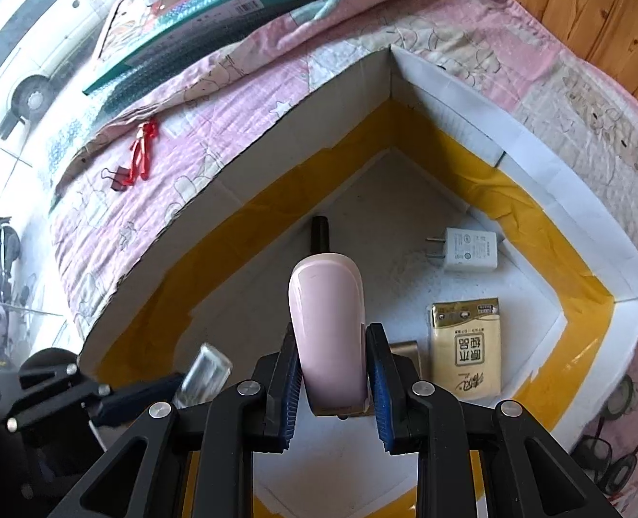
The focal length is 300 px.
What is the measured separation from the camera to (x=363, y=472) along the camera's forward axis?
0.627 ft

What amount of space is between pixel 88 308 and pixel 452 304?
396mm

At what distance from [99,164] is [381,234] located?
39.9 cm

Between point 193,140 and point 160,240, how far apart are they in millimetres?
218

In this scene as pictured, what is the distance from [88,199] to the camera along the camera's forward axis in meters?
0.319

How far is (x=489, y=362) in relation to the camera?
0.549 feet

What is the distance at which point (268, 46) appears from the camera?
28.3cm

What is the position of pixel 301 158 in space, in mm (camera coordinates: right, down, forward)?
(-10, -57, 163)

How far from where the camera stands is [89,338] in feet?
0.436

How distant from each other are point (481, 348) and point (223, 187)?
185mm

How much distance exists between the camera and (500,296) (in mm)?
198

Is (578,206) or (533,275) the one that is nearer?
(578,206)

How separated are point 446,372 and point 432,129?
0.160 meters

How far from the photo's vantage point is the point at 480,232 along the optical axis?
0.192m

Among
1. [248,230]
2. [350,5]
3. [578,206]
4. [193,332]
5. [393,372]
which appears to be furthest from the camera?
[350,5]

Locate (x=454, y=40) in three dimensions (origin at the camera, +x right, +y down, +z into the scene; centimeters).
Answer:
(16.7, -27.6, 26.8)

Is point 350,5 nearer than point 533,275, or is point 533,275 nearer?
point 533,275

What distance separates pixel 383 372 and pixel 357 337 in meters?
0.016

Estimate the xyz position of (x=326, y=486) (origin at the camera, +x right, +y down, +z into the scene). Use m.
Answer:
(0.004, 0.191, 0.194)

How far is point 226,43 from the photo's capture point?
323mm

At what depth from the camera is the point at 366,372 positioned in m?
0.100

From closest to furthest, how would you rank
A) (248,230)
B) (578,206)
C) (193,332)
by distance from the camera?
1. (578,206)
2. (248,230)
3. (193,332)

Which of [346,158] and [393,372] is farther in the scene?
[346,158]
